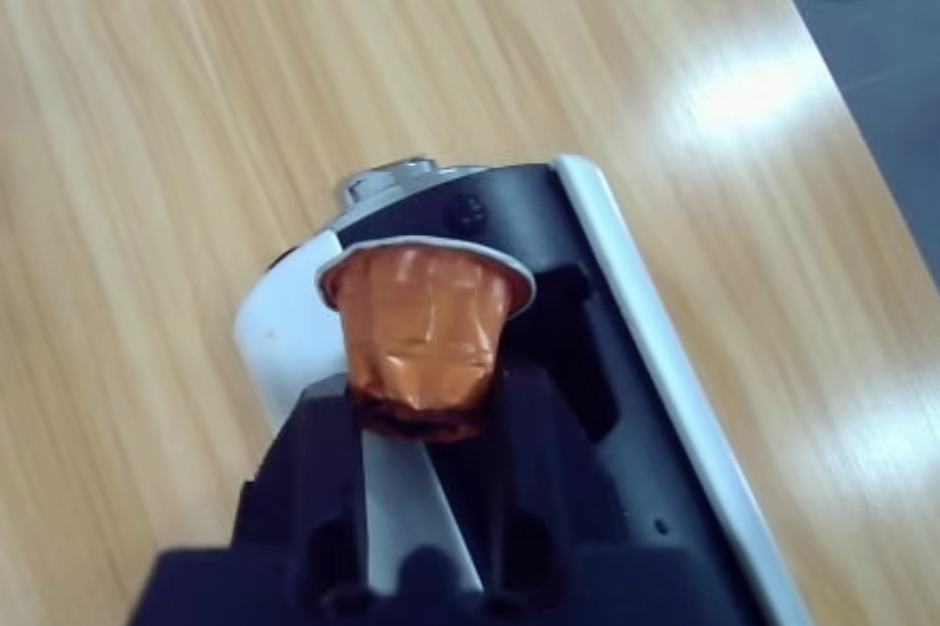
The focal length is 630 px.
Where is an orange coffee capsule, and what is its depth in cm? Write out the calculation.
Pixel: (423, 302)
Edges: (426, 238), (426, 440)
Size in pixels = 440 − 238 = 202 px
Physical size ≈ 3.4 cm
Distance from the camera = focal length × physical size ÷ size in pixels = 630 × 3.4 ÷ 202 = 10.6 cm
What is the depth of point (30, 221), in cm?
32.1
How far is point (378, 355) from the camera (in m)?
0.102
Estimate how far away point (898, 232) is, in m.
0.403
